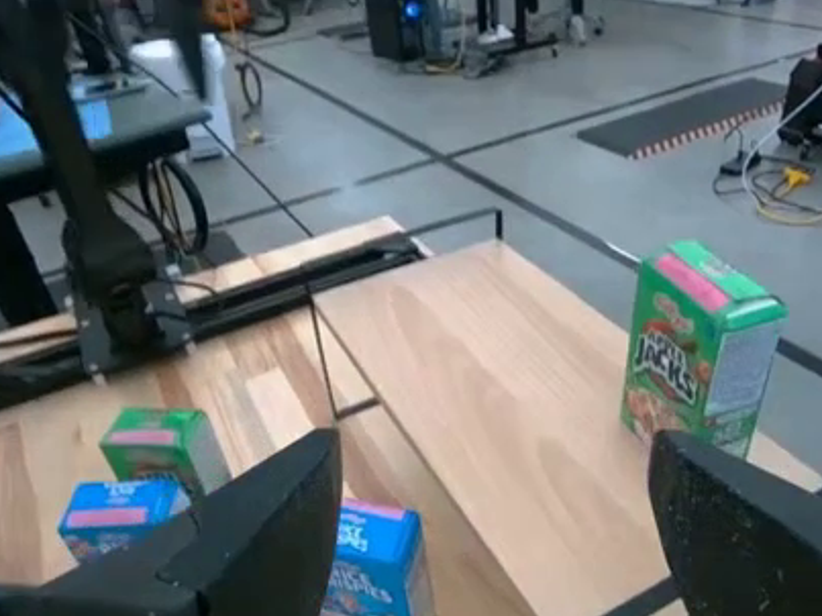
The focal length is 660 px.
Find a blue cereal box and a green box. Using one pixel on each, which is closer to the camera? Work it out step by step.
Blue cereal box: at (378, 608), depth ≈ 43.5 cm
Green box: at (160, 441), depth ≈ 49.9 cm
Comparison: 43.5 < 49.9
Closer: blue cereal box
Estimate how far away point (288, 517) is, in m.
0.080
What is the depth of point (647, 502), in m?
0.388
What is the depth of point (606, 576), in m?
0.353
